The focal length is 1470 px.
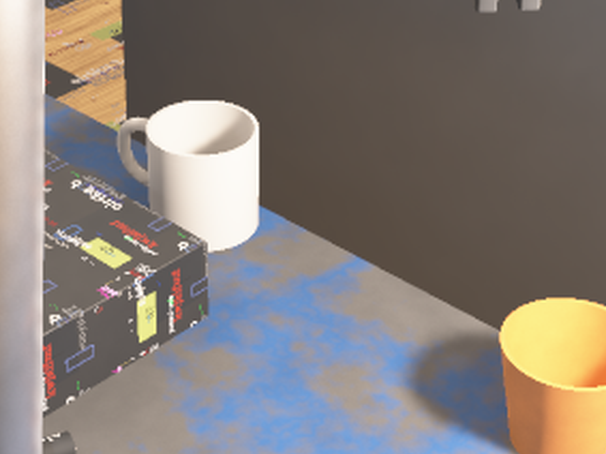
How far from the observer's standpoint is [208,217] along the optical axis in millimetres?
1074

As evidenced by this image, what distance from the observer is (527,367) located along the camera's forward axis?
93.4cm

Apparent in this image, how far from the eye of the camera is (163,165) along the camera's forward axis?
106.0cm

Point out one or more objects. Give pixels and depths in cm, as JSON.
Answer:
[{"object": "cup", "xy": [572, 358], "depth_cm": 93.8}, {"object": "mug", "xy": [200, 180], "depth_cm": 105.6}]

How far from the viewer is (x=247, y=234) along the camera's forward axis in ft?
3.619

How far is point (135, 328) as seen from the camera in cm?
97.1

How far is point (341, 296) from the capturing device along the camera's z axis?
1049 millimetres

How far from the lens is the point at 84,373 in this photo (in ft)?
3.115

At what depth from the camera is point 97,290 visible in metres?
0.943
